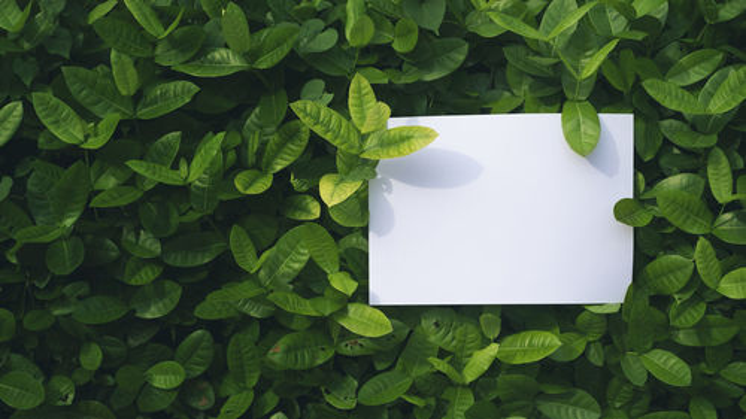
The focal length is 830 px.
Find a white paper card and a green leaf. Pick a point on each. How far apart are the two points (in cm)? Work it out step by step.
White paper card: pixel (503, 215), depth ~ 66.3 cm
Green leaf: pixel (215, 64), depth ~ 66.3 cm
Offset across the image ~ 26.0 cm
Depth offset = 66.3 - 66.3 = 0.0 cm
Total distance = sqrt(offset across the image**2 + depth offset**2) = sqrt(26.0**2 + 0.0**2) = 26.0 cm
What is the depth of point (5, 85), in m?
0.677
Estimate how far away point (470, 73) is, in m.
0.703
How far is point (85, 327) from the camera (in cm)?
68.2
